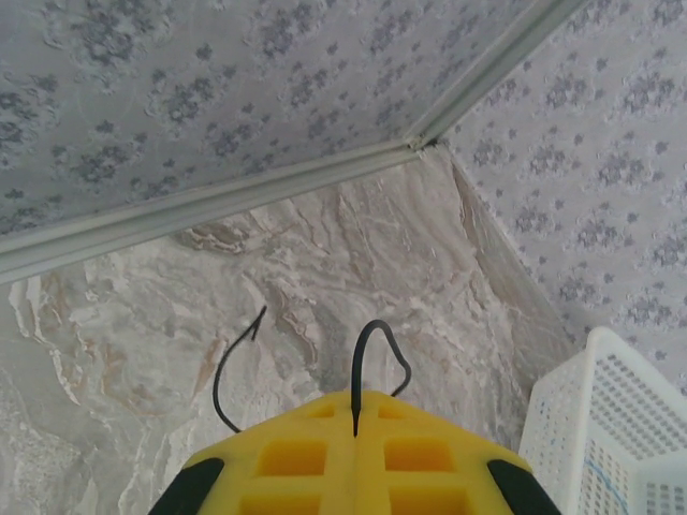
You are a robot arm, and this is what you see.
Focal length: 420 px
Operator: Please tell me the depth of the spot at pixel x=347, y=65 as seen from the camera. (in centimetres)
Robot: 38.3 cm
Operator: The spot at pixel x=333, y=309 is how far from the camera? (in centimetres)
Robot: 41.2 cm
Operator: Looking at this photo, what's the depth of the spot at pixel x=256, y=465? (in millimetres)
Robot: 63 mm
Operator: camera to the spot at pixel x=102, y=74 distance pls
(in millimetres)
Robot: 247 mm
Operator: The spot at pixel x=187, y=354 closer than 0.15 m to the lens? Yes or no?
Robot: no
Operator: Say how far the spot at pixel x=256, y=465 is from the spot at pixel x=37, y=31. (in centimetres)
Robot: 24.3 cm
